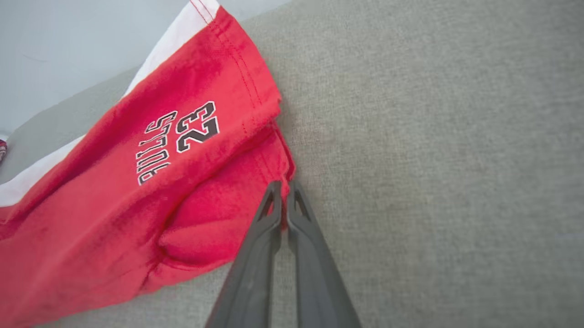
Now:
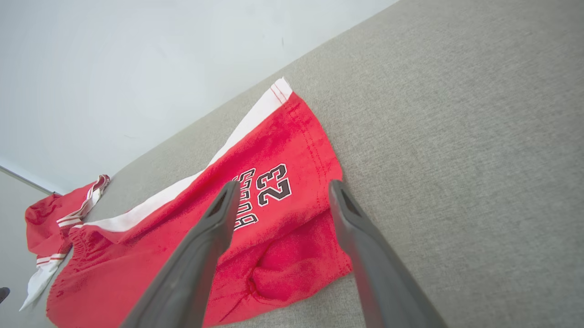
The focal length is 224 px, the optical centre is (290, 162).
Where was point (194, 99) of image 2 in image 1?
[130, 12]
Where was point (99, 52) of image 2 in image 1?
out of view
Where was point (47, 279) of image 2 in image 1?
out of view
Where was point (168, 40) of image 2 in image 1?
out of view
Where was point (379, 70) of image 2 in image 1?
out of view
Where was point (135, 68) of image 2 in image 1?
out of view
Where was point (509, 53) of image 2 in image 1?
out of view
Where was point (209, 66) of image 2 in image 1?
out of view
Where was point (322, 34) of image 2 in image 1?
out of view
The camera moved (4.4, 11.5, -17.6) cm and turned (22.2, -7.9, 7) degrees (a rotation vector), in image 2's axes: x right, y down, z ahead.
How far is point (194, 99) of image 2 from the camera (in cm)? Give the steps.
Match in image 1: (130, 12)
Lens distortion: too large to triangulate
Depth by eye ≈ 61.1 cm
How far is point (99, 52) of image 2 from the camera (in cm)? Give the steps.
Match in image 1: out of view, so can't triangulate
Depth by eye ≈ 52.0 cm
